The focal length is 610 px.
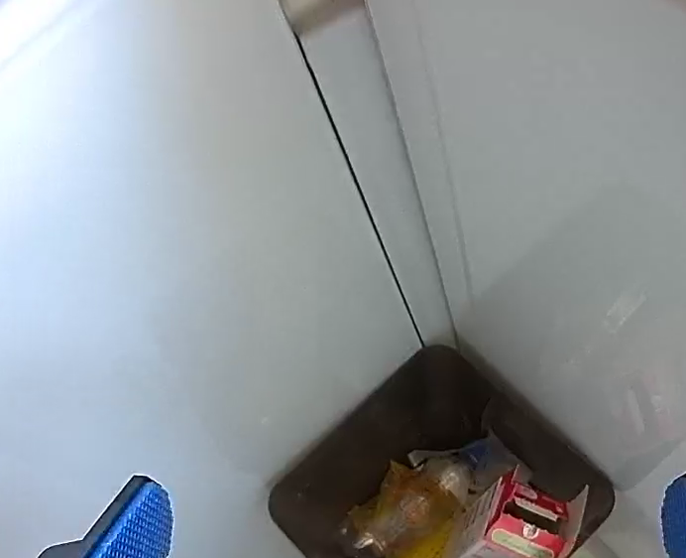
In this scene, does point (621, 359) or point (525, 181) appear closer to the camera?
point (525, 181)

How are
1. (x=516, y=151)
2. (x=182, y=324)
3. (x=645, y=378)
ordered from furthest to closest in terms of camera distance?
(x=182, y=324)
(x=645, y=378)
(x=516, y=151)

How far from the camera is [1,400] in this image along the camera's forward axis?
0.750ft

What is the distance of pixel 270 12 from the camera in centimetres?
20.1

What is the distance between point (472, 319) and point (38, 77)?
0.33 meters

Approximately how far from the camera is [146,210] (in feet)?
0.74

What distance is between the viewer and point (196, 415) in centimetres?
34.1

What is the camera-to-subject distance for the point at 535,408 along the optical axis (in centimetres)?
43.9

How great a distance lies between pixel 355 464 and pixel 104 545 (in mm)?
436

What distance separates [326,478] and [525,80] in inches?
15.67

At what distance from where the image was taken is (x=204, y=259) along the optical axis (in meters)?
0.26

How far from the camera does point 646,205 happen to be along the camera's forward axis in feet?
0.53

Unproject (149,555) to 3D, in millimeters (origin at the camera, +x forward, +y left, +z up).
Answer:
(101, 37, -50)

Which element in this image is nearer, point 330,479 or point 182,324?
point 182,324

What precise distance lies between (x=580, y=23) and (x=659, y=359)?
14.8cm

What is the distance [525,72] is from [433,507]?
0.42 metres

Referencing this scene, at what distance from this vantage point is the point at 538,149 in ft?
0.63

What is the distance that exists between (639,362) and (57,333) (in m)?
0.24

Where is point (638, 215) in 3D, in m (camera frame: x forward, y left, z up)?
(0.168, -0.089, 0.020)

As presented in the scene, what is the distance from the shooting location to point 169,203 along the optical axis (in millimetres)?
230

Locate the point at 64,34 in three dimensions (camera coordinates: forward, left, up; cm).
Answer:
(15.7, 8.3, 7.2)

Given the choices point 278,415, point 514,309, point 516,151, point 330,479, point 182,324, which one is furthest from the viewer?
point 330,479

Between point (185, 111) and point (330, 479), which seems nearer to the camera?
point (185, 111)
